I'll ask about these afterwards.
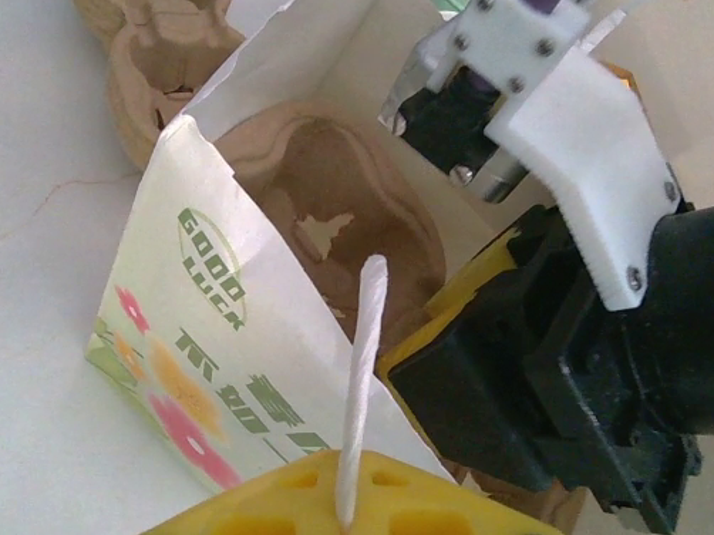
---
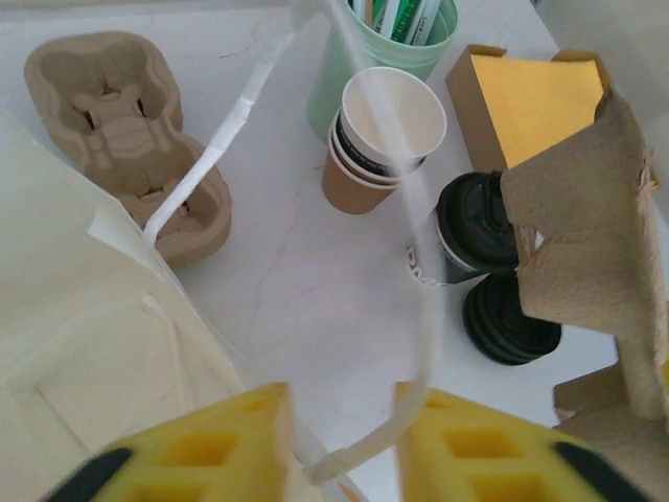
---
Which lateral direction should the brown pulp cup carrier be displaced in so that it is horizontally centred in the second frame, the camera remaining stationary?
Left.
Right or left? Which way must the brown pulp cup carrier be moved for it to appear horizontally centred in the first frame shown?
Right.
